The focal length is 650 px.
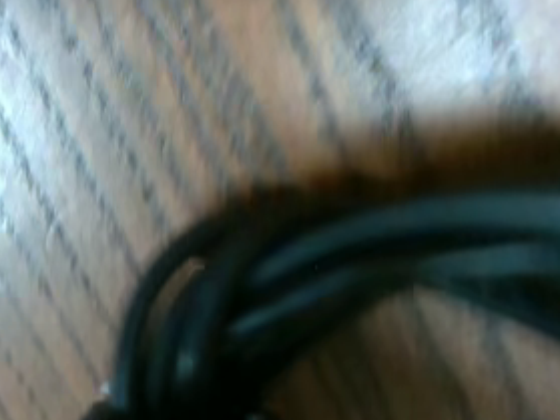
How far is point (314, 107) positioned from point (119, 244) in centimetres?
3.6

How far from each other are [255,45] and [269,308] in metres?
0.04

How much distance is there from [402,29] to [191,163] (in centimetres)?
3.4

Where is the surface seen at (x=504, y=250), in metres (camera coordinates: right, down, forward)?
(0.031, 0.006, 0.096)

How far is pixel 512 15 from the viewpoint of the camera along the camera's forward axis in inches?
3.49

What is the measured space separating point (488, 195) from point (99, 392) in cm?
6.9

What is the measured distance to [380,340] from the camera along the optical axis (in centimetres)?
10.5

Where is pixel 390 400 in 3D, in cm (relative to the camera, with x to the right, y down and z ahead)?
(1.8, 3.1, 11.0)

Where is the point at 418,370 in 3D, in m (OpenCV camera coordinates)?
(0.022, 0.026, 0.108)

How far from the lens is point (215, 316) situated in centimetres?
9.7

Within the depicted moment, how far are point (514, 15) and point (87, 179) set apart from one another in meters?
0.06

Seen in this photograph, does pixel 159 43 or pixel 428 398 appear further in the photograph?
pixel 428 398

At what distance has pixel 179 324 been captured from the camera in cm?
9.8

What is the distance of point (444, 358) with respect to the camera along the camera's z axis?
0.350ft

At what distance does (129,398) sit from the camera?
10.2 centimetres

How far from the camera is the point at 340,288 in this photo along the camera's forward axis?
0.10m

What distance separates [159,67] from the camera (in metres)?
0.09

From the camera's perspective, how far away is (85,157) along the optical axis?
0.09 meters
